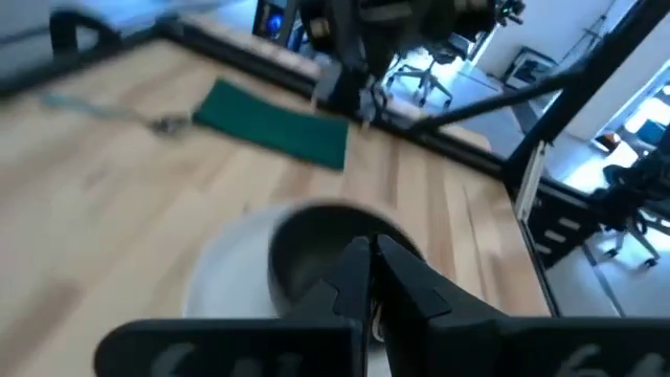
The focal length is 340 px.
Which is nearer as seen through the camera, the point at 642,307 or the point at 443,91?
the point at 642,307

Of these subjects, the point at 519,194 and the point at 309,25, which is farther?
the point at 519,194

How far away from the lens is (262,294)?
324 mm

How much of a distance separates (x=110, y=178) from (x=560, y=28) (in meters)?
5.34

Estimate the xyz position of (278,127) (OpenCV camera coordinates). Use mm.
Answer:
(-93, -102, 532)

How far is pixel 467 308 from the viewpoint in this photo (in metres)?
0.06

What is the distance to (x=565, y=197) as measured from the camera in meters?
0.69

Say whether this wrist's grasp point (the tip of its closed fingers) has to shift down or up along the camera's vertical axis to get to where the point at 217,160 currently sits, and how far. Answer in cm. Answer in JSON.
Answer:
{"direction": "up", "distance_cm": 6.0}

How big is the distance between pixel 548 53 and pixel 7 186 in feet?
17.89

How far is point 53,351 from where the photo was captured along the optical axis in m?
0.24

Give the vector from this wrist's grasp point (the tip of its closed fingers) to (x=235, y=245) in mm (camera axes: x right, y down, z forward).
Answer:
(-116, 36, 237)

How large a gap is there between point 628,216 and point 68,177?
961 millimetres

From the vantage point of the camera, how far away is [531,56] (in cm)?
445.7

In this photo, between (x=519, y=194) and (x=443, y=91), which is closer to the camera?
(x=519, y=194)

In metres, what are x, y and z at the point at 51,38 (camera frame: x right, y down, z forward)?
(-0.438, -0.235, 0.513)

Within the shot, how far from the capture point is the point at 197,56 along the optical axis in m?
0.63

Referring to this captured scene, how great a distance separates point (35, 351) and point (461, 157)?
66.7 centimetres

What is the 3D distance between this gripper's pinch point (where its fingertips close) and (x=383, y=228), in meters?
0.24

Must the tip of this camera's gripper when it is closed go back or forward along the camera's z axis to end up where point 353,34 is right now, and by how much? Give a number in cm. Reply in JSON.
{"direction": "forward", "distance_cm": 20.1}

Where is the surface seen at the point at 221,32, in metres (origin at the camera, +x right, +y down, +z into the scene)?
(-0.245, -0.333, 0.705)

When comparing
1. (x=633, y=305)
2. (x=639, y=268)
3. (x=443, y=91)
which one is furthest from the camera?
(x=443, y=91)

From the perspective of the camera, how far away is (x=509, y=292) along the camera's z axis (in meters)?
0.46

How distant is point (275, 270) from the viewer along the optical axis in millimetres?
267

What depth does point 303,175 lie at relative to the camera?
483 mm

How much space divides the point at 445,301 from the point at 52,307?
1.030 ft

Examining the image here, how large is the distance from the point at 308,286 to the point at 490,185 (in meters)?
0.48

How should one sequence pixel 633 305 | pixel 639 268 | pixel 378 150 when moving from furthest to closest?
1. pixel 639 268
2. pixel 633 305
3. pixel 378 150
